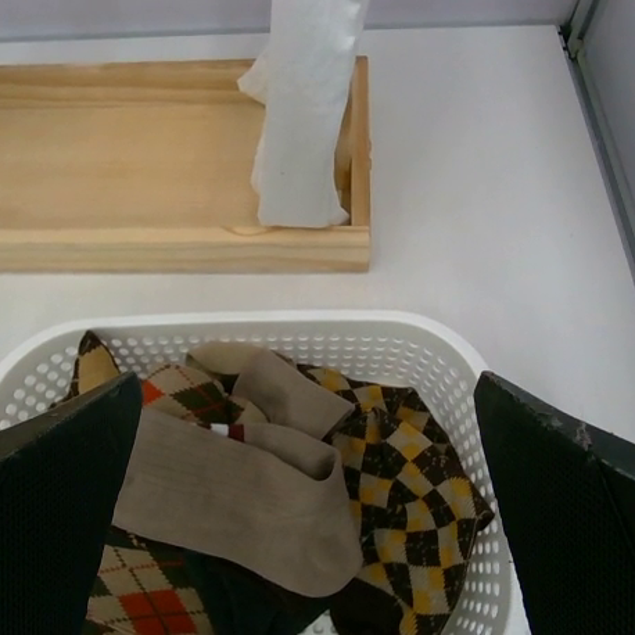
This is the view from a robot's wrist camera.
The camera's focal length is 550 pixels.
Along the approach direction, how far is the basket at x=222, y=327 past the fingertips?
1: 28.0 centimeters
2: 15.9 centimeters
Answer:
2
Is the basket at x=222, y=327 right of the gripper or left of it?
1: right
2: left
Answer:
2
the white garment at x=305, y=94 less than 40 centimeters from the end effector fingertips
1: No
2: Yes
Answer:
2
